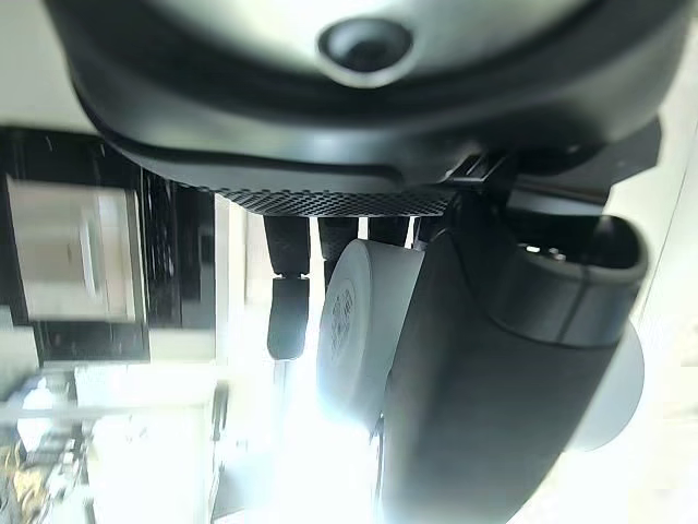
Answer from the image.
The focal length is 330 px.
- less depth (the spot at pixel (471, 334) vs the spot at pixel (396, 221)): the spot at pixel (471, 334)
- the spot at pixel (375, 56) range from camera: 0.048 m
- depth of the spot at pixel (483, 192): 0.066 m
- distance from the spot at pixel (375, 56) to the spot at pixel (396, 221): 0.092 m
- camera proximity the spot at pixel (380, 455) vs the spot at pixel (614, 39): the spot at pixel (614, 39)
